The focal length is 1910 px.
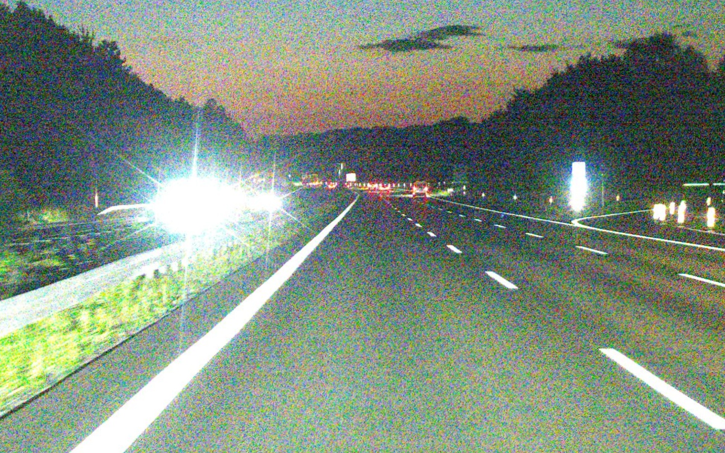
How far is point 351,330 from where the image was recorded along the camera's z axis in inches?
848

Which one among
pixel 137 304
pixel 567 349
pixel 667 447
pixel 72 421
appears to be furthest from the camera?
pixel 137 304

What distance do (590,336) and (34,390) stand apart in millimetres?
7544

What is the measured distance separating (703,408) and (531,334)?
7.20m

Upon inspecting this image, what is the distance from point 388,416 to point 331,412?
1.98ft

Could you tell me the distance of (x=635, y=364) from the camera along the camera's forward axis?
17.6 metres

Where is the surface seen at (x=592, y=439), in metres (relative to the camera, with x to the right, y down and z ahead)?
(1.46, 1.34, 12.13)

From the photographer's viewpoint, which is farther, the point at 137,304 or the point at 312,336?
the point at 137,304

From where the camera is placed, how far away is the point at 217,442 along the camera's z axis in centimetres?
1190

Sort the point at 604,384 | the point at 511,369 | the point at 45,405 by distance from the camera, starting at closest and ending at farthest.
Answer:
the point at 45,405
the point at 604,384
the point at 511,369

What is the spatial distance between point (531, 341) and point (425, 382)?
447cm

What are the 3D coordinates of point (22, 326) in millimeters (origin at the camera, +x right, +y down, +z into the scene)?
(-2799, 815, 15766)

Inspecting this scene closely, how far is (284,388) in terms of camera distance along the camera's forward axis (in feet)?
49.8

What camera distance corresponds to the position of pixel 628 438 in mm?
12213

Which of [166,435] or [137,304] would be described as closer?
[166,435]

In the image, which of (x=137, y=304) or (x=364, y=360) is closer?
(x=364, y=360)

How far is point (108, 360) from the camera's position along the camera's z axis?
1849cm

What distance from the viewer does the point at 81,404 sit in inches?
548

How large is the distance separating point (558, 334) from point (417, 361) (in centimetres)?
383

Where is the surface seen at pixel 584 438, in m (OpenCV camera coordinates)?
(1.41, 1.34, 12.15)

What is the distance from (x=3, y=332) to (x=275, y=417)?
2926 mm

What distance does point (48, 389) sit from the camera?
15.5 metres

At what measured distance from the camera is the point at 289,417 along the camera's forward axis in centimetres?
1314
